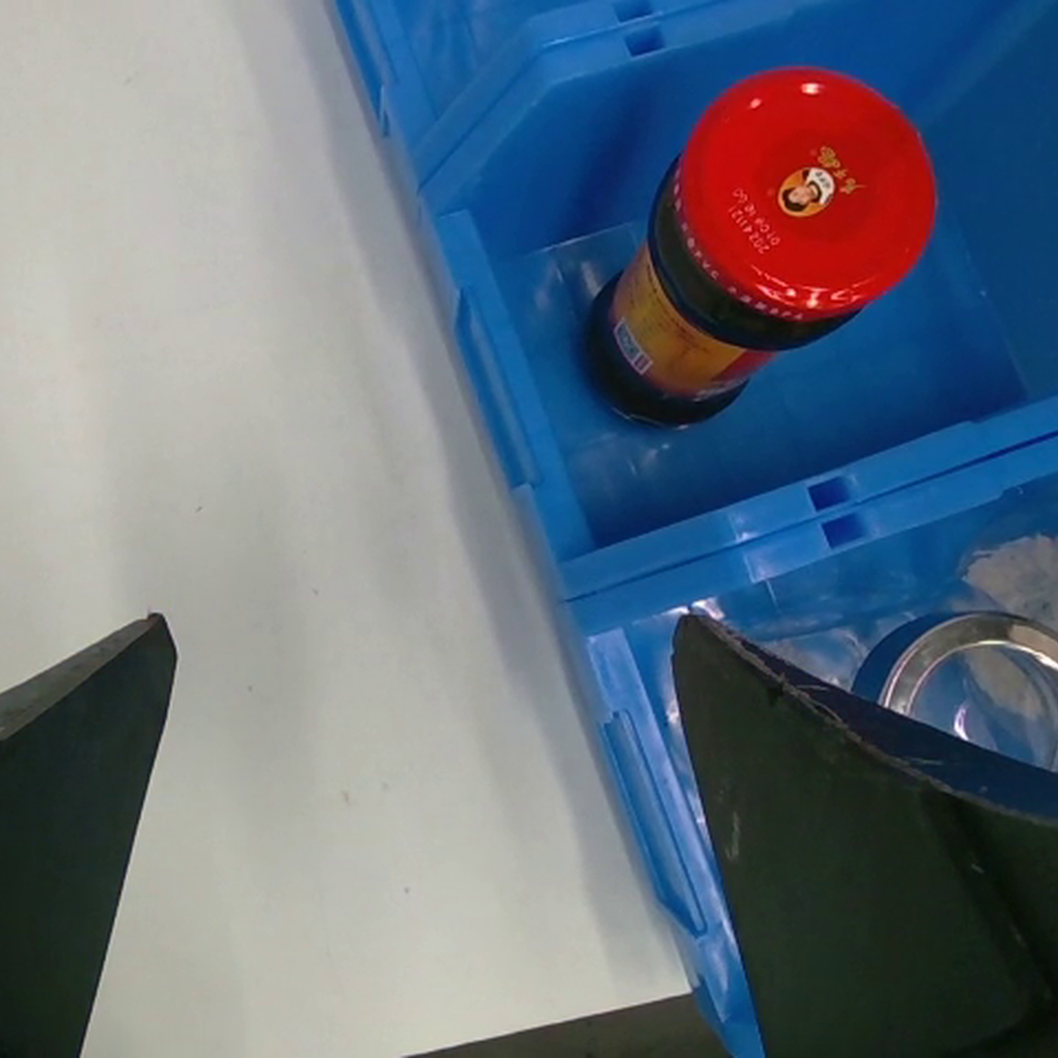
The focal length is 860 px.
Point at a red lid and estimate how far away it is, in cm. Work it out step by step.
Position in the image: (807, 197)
Edge pixels: (714, 103), (895, 283)
Apparent span = √((895 − 714)² + (283 − 103)²) = 255 px
Real span ≈ 6.6 cm
Distance = focal length × real span ÷ apparent span = 860 × 6.6 ÷ 255 = 22.3 cm
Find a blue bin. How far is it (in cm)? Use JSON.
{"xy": [534, 120], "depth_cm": 26.3}
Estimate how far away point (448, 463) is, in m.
0.34
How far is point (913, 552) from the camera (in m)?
0.34
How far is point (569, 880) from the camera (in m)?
0.32
